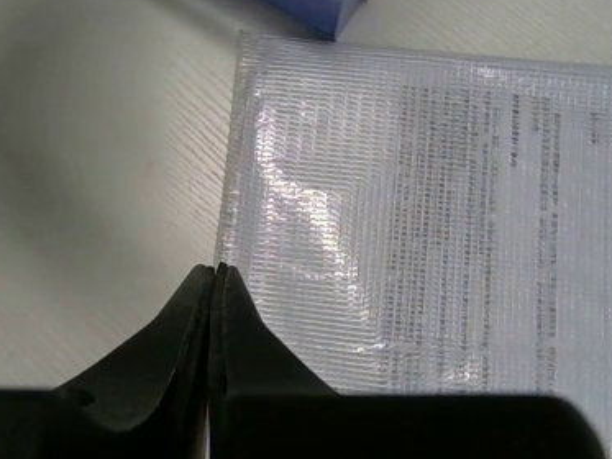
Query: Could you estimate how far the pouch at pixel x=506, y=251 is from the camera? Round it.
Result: 0.32 m
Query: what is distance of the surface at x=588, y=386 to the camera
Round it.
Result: 0.31 m
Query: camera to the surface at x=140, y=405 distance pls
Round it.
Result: 0.07 m
